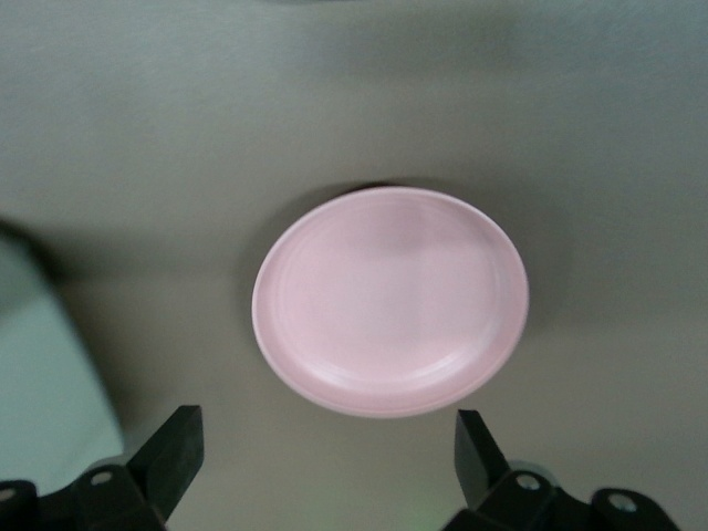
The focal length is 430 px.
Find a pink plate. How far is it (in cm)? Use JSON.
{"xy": [391, 300], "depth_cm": 32.4}
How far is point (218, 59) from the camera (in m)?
0.244
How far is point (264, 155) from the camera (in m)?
0.272
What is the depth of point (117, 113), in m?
0.256
